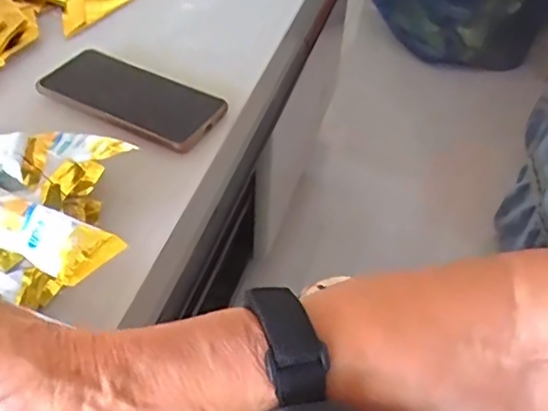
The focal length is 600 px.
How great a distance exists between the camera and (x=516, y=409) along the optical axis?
299 millimetres

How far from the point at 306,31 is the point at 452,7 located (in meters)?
1.011

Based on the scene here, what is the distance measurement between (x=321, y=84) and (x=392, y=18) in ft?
1.257

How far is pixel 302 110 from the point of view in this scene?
152.8 cm

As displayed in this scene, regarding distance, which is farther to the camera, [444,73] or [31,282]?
[444,73]

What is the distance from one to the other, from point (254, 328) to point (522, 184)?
881 mm

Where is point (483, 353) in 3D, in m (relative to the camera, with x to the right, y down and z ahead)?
(0.101, 0.072, 0.287)

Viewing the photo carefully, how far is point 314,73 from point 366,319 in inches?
47.67

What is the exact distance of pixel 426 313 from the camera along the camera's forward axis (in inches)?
11.36

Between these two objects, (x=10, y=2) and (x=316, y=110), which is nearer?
(x=10, y=2)

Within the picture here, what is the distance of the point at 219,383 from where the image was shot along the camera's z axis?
25.1 cm

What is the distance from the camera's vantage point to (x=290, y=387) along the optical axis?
0.831ft

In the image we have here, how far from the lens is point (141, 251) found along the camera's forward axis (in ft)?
1.554

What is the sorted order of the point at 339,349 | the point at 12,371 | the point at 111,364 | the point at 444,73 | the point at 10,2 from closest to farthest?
1. the point at 12,371
2. the point at 111,364
3. the point at 339,349
4. the point at 10,2
5. the point at 444,73

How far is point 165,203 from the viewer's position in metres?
0.488

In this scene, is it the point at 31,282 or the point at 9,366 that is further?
the point at 31,282

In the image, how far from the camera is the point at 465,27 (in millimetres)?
1701

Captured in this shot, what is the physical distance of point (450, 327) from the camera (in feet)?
0.938

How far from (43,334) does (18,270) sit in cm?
17.0

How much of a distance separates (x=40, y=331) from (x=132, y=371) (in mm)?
39

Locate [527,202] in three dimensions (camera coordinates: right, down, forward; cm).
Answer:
(42.4, -0.5, 99.4)

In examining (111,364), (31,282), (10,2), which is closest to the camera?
(111,364)

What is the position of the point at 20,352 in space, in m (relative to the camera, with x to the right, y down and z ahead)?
(-0.093, 0.054, 0.218)
